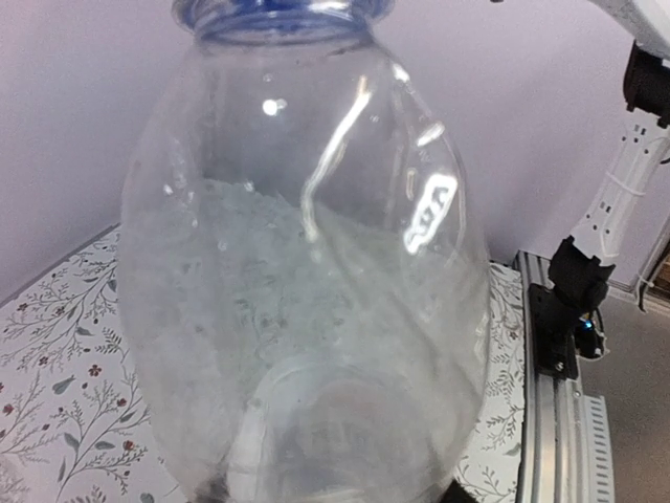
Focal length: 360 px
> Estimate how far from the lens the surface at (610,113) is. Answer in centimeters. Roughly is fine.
46 cm
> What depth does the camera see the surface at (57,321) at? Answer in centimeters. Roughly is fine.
38 cm
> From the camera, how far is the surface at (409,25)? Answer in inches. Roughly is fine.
20 in
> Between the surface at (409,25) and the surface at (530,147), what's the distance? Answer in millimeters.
299 mm
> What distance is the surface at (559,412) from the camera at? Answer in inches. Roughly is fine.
14 in
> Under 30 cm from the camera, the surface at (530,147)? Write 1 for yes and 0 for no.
0
